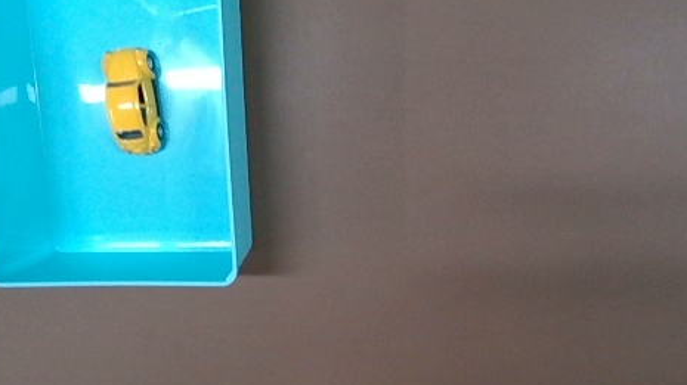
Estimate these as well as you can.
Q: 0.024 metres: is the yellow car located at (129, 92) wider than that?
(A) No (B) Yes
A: B
